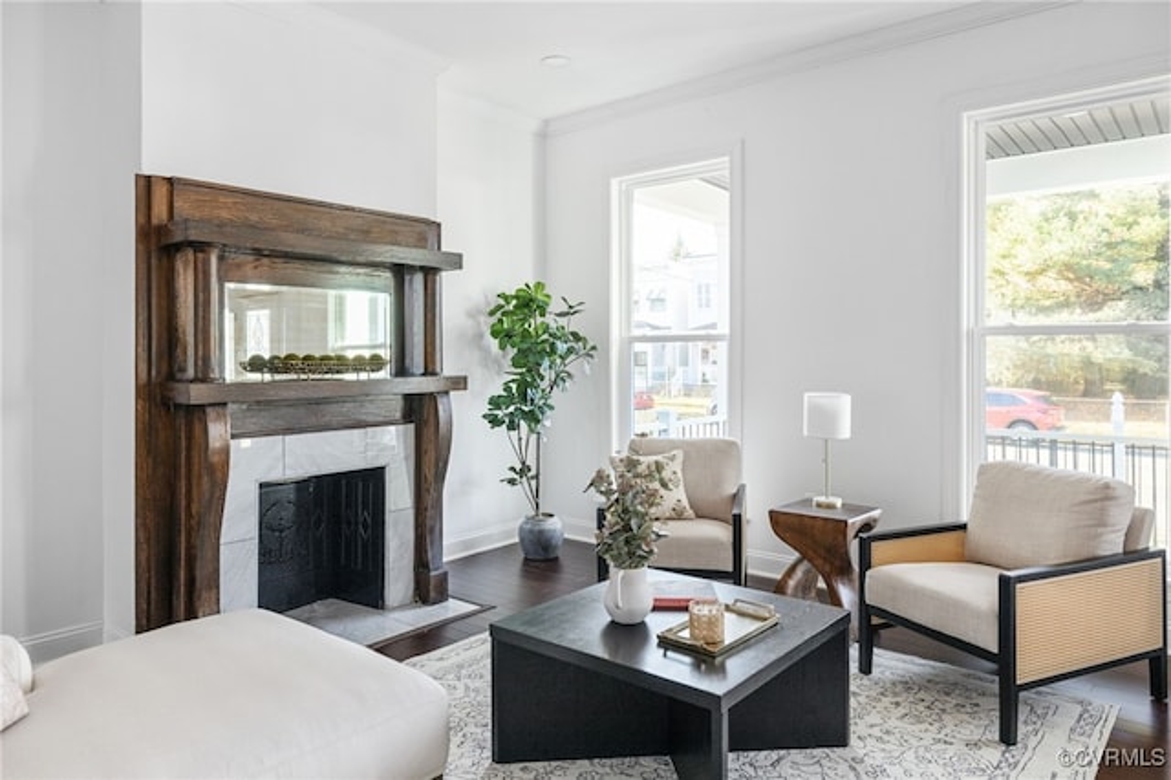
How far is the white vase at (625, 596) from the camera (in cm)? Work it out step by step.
Opposite edges: (628, 568), (628, 625)
Physical size ≈ 18.1 cm
Apparent size = 625 − 568 = 57 px
Focal length ≈ 780 px
Distance = focal length × physical size ÷ apparent size = 780 × 18.1 ÷ 57 = 247.7 cm
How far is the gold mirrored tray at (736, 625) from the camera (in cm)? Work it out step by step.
Opposite edges: (665, 650), (771, 604)
Physical size ≈ 35.7 cm
Apparent size = √((771 − 665)² + (650 − 604)²) = 116 px
Distance = focal length × physical size ÷ apparent size = 780 × 35.7 ÷ 116 = 240.1 cm
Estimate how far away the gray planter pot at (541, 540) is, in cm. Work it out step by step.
Opposite edges: (541, 513), (541, 561)
Physical size ≈ 31.2 cm
Apparent size = 561 − 513 = 48 px
Distance = focal length × physical size ÷ apparent size = 780 × 31.2 ÷ 48 = 507.0 cm
